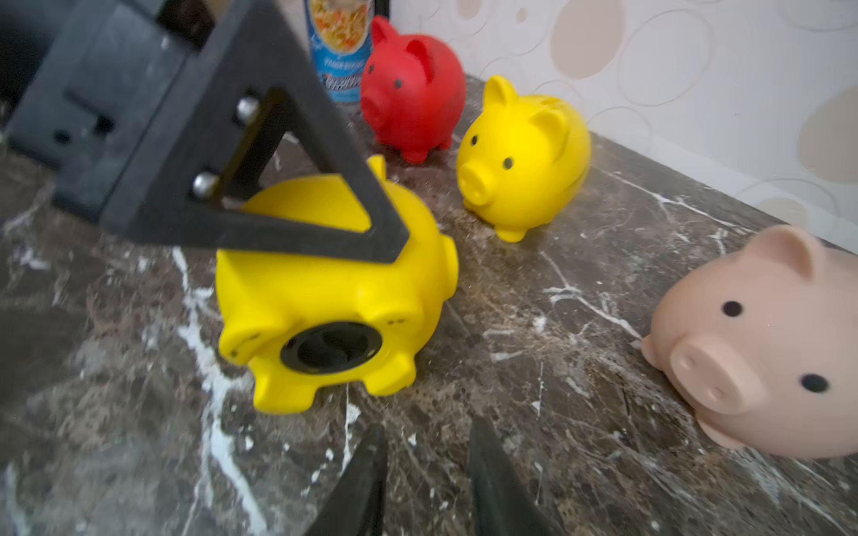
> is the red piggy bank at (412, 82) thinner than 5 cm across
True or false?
false
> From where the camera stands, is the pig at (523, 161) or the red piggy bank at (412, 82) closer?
the pig
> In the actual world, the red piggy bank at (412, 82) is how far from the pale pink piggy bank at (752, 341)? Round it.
roughly 29 cm
